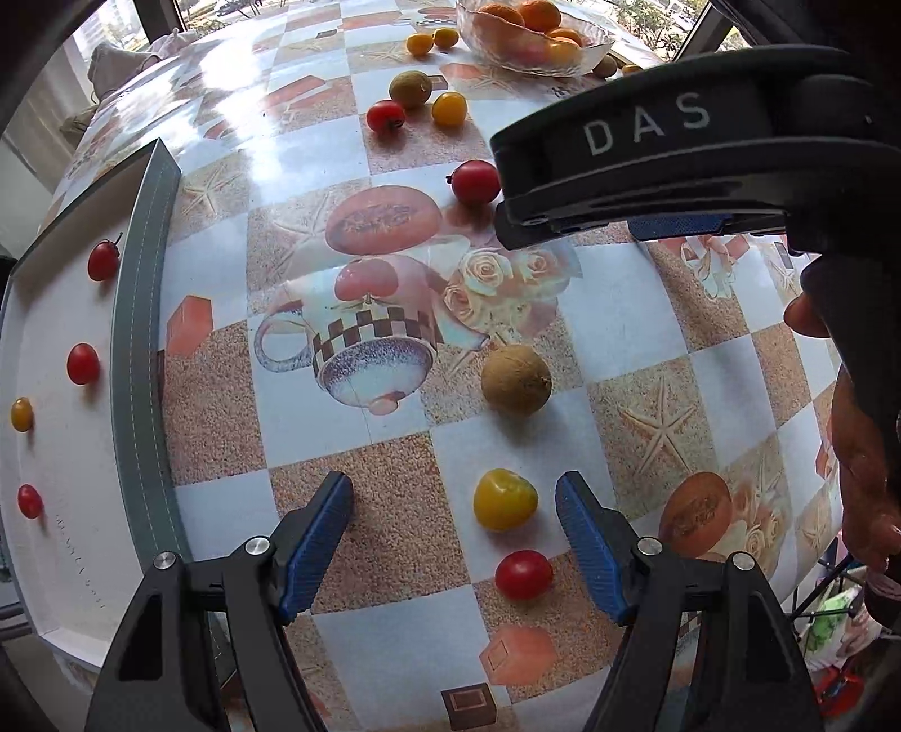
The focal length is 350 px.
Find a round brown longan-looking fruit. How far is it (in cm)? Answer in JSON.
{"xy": [516, 379], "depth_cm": 11.3}
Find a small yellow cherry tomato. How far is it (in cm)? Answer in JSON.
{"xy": [504, 499], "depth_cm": 10.8}
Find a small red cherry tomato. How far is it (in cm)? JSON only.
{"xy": [522, 574], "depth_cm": 10.5}
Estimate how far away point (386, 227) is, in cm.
14.4
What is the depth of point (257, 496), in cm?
11.7
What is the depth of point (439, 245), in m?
0.144
